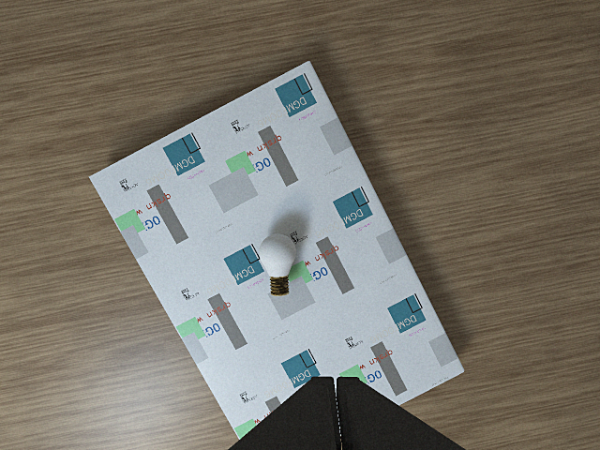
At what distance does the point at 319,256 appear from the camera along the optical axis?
26.2cm

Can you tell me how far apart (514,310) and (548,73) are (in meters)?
0.163

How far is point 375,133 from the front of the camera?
27.3cm

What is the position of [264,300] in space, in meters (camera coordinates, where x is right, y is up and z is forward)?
(-0.023, -0.049, 0.263)

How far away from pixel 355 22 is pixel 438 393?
0.261 metres

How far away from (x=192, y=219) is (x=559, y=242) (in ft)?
0.821

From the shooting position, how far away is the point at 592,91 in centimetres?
27.5

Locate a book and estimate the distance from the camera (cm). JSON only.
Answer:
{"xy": [218, 277], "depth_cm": 26.1}

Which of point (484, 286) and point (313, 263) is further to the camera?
point (484, 286)

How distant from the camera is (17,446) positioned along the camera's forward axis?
28.4cm

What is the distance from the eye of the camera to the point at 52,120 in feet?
0.869

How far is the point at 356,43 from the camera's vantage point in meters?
0.267

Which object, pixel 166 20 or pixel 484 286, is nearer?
pixel 166 20

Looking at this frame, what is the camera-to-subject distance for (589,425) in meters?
0.297

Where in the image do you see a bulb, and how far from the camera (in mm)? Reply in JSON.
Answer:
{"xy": [277, 262], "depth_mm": 239}

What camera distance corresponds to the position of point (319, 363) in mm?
268

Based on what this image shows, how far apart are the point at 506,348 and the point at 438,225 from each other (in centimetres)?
10.2

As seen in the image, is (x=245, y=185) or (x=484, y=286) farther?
(x=484, y=286)

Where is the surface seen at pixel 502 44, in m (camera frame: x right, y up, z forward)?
(0.134, 0.120, 0.270)
